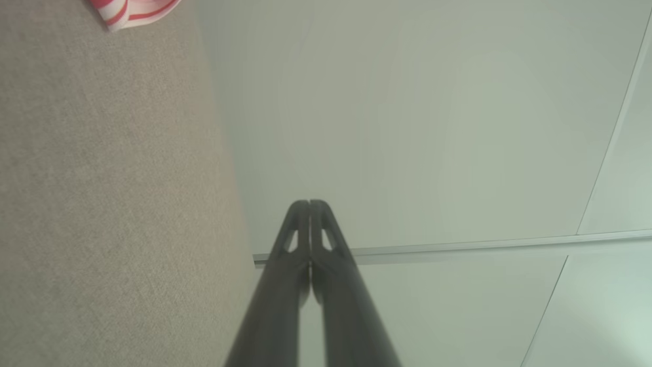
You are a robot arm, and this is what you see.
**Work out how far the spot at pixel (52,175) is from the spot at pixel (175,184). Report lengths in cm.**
12.3

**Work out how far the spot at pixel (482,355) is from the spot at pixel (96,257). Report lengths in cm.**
137.7

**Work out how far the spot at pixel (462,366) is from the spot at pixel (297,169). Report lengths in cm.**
102.1

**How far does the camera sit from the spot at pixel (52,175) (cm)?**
15.6

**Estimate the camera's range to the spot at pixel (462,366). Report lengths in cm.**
122.5

